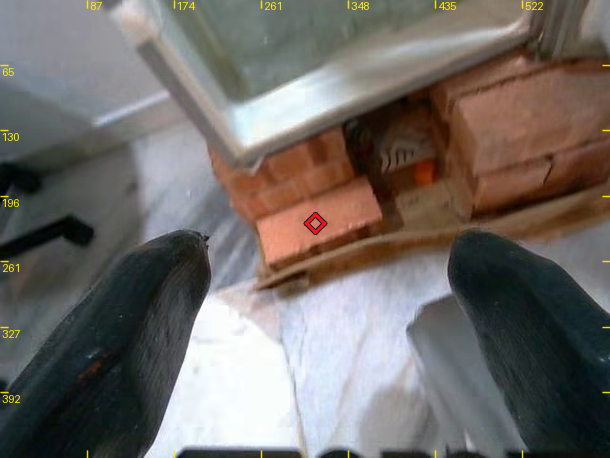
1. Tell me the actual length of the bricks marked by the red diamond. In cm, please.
About 20.3 centimeters, I think.
